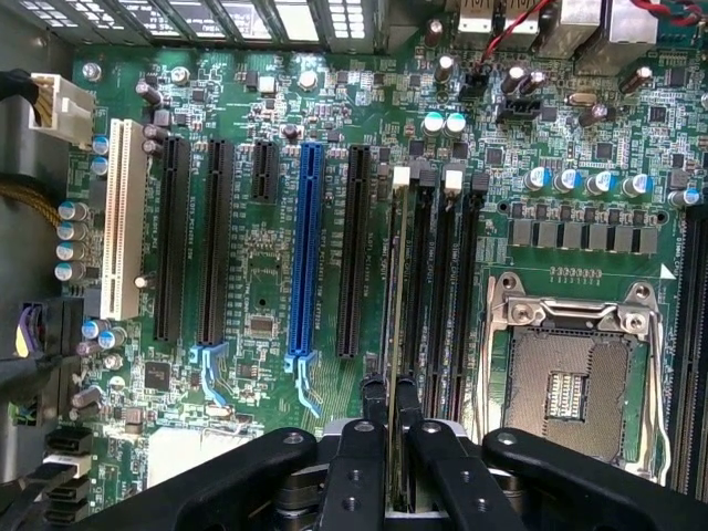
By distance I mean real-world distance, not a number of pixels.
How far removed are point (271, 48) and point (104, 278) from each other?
0.405 ft

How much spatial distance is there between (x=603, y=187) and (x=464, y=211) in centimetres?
5.7

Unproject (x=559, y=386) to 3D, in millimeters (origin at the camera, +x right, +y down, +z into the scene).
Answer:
(88, 50, 185)

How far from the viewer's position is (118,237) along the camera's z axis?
18.3 centimetres

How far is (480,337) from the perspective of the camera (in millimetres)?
187

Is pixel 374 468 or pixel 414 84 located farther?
pixel 414 84

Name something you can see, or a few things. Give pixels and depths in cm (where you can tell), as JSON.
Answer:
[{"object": "ram", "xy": [394, 288]}, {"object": "open processor socket", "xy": [571, 383], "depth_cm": 18.5}]

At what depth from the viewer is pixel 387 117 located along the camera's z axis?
0.621ft

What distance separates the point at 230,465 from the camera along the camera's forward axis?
0.09 meters

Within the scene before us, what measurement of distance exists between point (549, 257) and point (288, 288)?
0.374ft

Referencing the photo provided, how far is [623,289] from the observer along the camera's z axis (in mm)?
184

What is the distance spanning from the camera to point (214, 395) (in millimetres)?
180

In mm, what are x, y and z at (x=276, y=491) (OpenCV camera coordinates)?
(-17, 49, 97)

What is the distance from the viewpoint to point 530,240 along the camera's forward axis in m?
0.18

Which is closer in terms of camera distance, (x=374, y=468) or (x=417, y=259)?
(x=374, y=468)

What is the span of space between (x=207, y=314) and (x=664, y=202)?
0.658ft

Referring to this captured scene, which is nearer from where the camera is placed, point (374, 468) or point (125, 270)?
point (374, 468)

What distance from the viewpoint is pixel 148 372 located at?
198 mm
